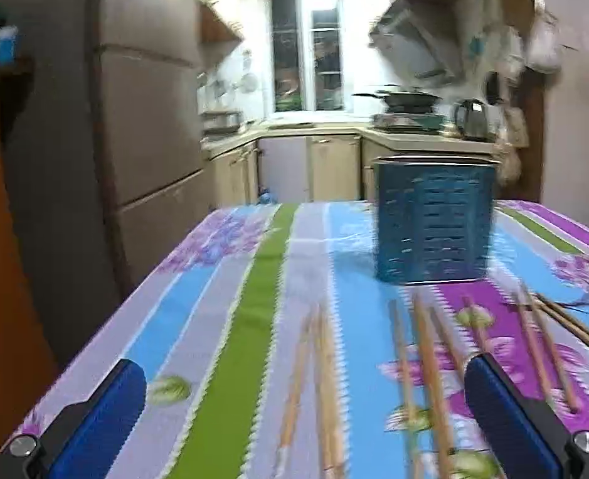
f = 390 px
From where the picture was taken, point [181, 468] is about 20.5 centimeters away.
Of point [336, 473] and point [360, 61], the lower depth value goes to point [336, 473].
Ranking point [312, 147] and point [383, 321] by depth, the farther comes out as point [312, 147].
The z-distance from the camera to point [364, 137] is 261.1 centimeters.
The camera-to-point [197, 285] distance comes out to 46.9 centimeters.
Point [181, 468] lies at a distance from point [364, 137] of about 261.5 centimeters.
